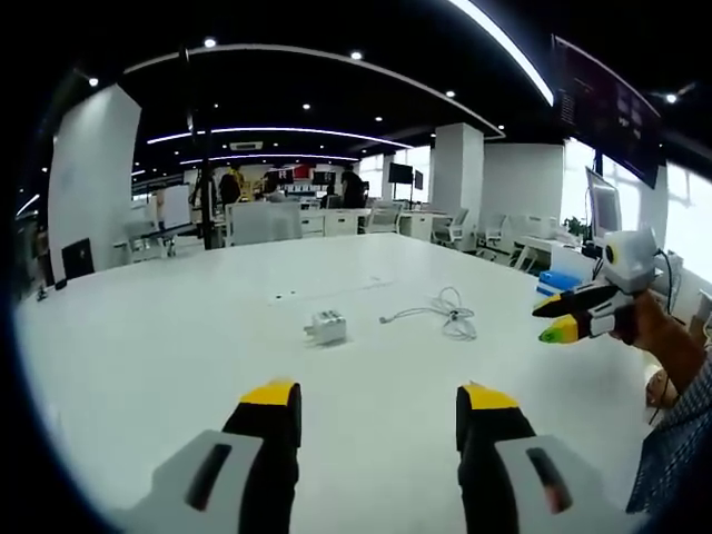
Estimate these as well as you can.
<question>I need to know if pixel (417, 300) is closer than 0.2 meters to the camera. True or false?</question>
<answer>False</answer>
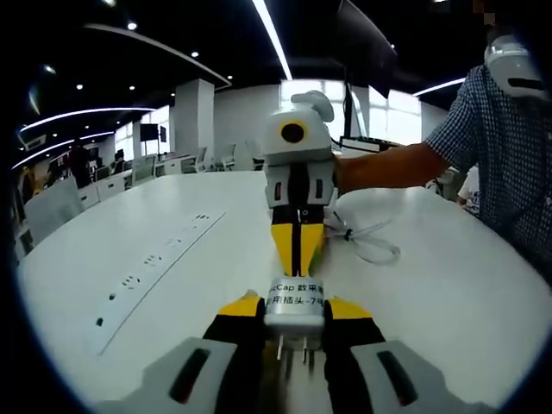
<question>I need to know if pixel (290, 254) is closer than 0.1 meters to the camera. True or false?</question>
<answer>False</answer>
